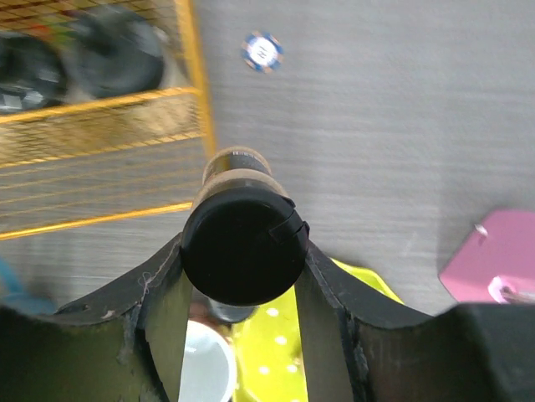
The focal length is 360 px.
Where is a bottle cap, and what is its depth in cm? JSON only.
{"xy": [262, 50], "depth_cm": 38.7}
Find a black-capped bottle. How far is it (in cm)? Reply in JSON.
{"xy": [244, 246], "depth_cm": 11.6}
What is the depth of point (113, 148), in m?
0.374
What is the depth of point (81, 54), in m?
0.231
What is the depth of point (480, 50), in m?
0.399
